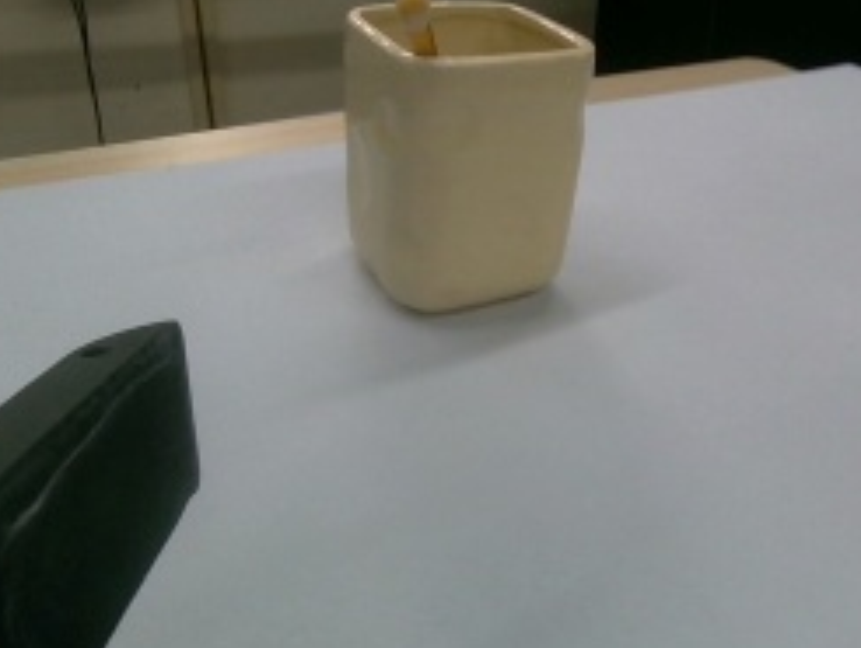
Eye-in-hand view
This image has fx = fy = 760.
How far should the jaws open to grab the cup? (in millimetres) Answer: 96mm
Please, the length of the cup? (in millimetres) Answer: 134mm
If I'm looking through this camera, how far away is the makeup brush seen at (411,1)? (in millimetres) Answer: 242mm
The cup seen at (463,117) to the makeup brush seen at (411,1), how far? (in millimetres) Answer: 44mm
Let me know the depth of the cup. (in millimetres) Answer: 270mm
